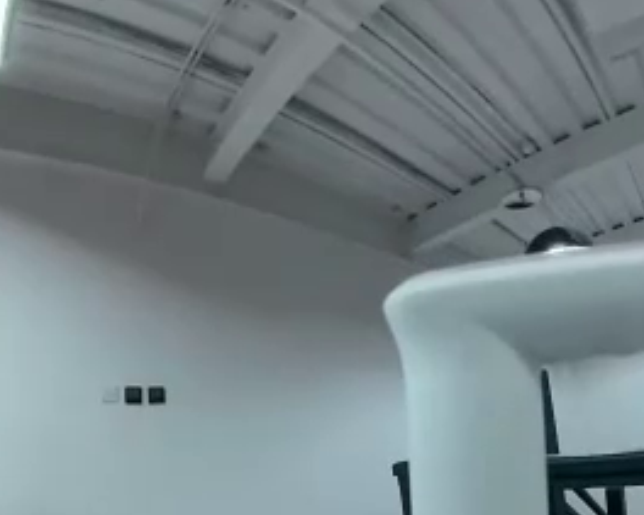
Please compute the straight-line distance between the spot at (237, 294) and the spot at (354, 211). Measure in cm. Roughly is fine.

Around 130 cm, point to point.

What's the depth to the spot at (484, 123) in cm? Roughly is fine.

Approximately 243 cm.

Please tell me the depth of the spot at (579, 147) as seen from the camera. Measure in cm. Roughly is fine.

229 cm, roughly.

